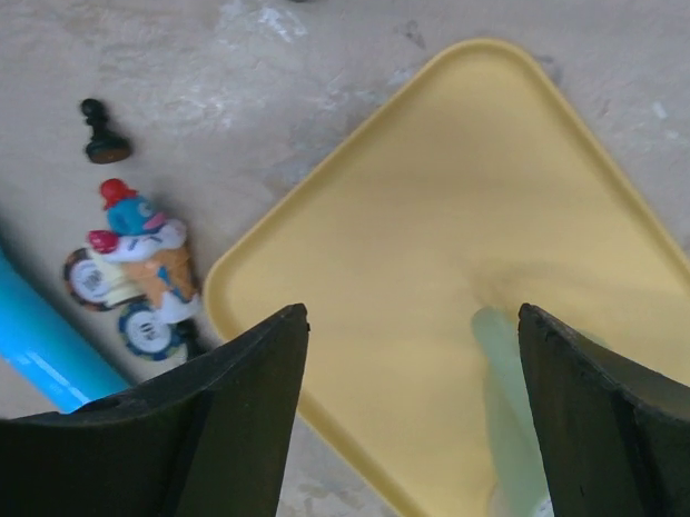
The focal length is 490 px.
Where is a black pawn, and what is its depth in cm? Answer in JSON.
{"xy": [107, 149], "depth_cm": 24.8}
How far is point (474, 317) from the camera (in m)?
0.268
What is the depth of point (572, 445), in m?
0.099
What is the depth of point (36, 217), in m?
0.279
